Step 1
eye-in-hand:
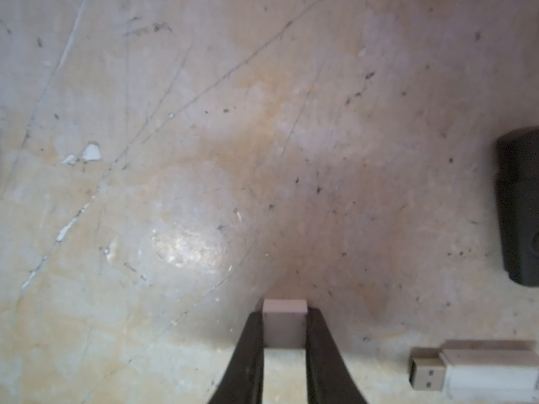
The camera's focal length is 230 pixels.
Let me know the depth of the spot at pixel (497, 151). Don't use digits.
Seventy-nine millimetres
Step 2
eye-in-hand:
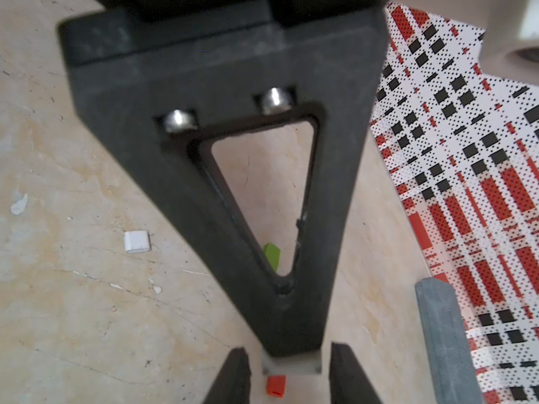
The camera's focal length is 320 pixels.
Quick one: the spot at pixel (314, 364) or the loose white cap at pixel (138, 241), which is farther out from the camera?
The loose white cap at pixel (138, 241)
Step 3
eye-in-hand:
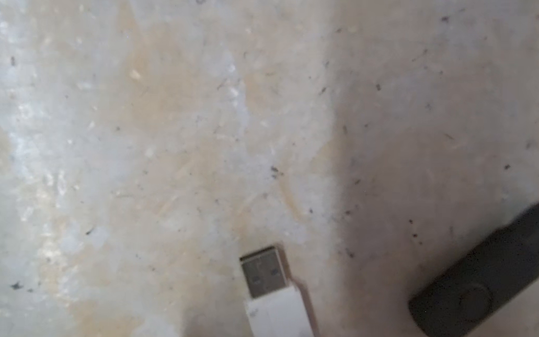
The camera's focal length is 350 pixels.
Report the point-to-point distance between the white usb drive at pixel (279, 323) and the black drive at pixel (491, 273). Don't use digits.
Sixty-eight millimetres
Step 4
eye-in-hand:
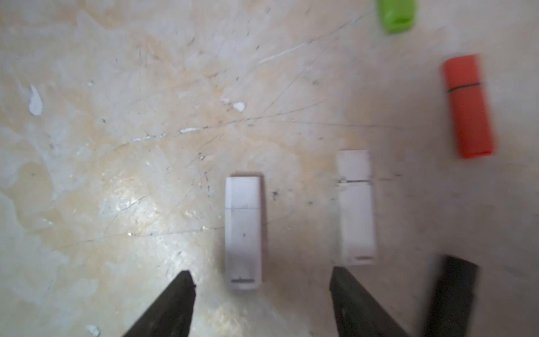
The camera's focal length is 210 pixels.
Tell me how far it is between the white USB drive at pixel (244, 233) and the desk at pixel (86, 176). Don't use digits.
Ninety-seven millimetres
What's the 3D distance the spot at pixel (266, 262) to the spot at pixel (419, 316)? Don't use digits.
Ninety-four millimetres
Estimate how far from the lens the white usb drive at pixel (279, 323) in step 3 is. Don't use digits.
One hundred ten millimetres
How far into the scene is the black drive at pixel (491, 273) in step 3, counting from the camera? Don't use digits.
One hundred nineteen millimetres
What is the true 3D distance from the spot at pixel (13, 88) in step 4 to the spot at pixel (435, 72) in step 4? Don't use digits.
Two hundred fifty-four millimetres
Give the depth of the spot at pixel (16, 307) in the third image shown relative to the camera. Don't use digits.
Ninety-seven millimetres
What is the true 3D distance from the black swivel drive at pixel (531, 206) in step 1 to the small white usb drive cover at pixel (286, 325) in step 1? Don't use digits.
Ninety-seven millimetres
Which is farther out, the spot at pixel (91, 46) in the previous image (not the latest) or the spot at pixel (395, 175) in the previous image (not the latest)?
The spot at pixel (395, 175) in the previous image (not the latest)
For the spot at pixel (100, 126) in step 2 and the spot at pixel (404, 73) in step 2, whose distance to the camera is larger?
The spot at pixel (404, 73) in step 2
